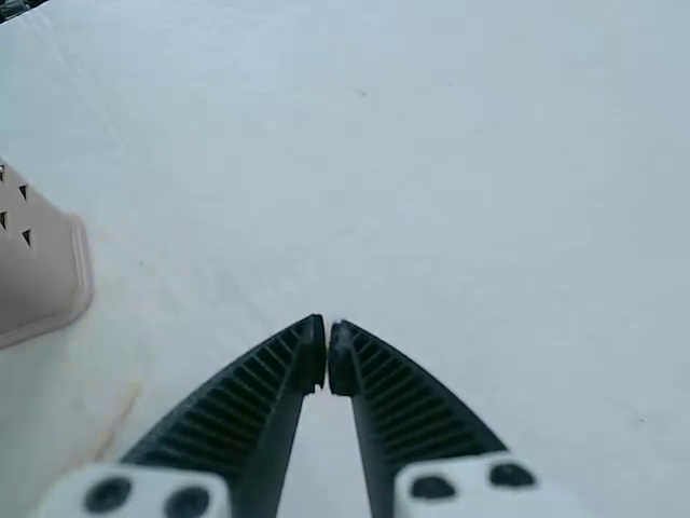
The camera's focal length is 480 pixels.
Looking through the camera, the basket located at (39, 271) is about 0.218 metres away.
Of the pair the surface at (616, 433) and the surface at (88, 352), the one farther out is the surface at (88, 352).
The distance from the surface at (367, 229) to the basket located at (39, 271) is 0.155 metres.
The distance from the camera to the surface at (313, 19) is 0.336 metres.
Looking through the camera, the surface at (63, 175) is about 0.294 metres away.
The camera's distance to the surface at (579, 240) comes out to 0.249 metres.
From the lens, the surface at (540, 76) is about 0.298 metres away.
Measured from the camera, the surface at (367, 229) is 0.261 metres away.
